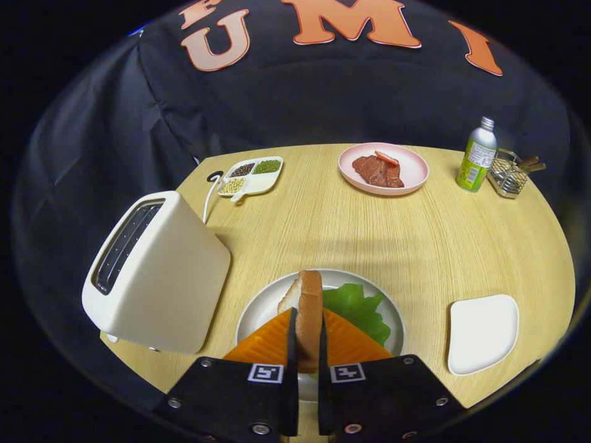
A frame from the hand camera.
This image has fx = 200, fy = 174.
Along the viewing direction, how far away is point (310, 198)? Give it in centimetres.
41.6 cm
Along the viewing direction, how far away is point (183, 271)? Give it in centimetres.
21.0 cm
Along the viewing direction, how far away is point (422, 275)? Give it in centimetres.
24.5 cm
Along the viewing direction, how far away is point (431, 259)? Give it in centimetres.
25.9 cm
Along the viewing direction, how far away is point (258, 141)? Give it in centimetres.
78.4 cm
